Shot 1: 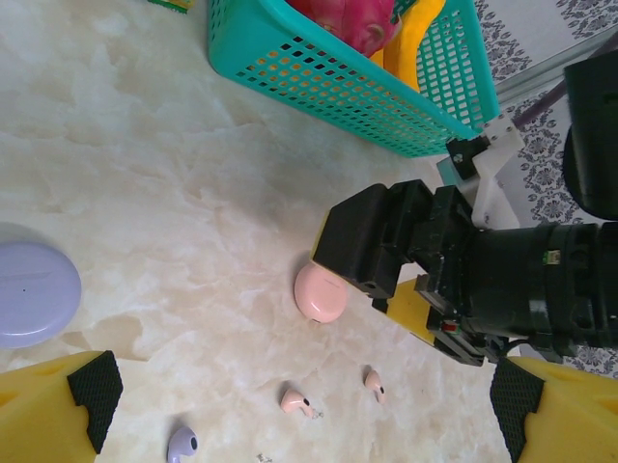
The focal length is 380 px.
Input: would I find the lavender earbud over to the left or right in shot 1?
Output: Left
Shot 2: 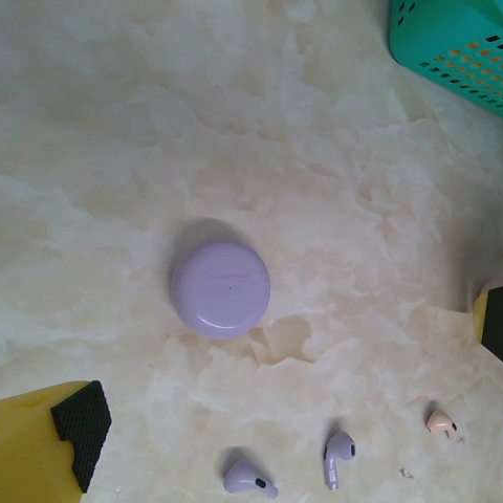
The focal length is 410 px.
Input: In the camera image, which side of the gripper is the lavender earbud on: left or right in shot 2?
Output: Right
